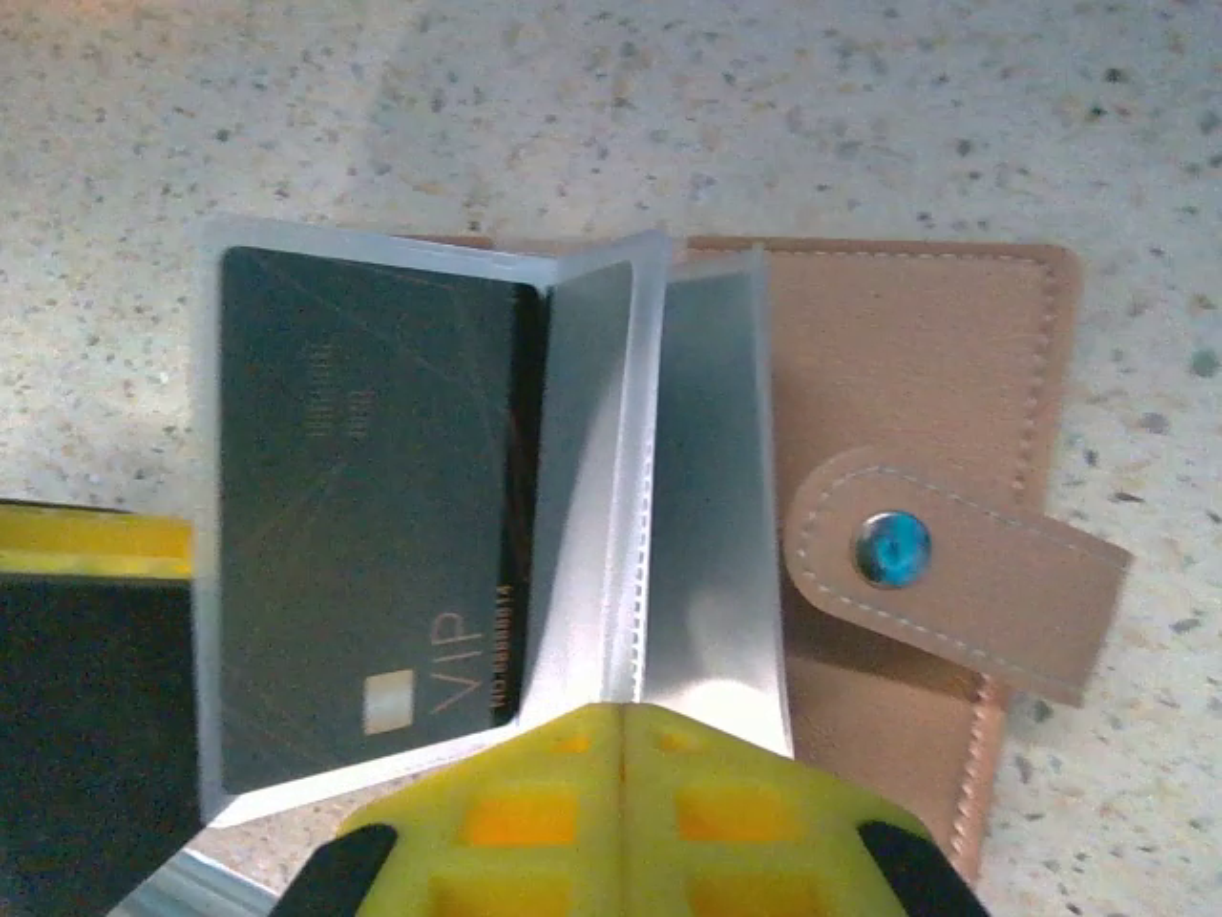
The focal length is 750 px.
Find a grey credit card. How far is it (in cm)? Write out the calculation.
Position in the image: (384, 386)
Edge pixels: (382, 266), (382, 755)
Size in pixels = 755 - 266 = 489 px
True size ~ 8.3 cm
Distance from the camera = focal length * true size / size in pixels = 750 * 8.3 / 489 = 12.7 cm
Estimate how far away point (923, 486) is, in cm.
10.7
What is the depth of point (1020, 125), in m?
0.113
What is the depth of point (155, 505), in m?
0.197
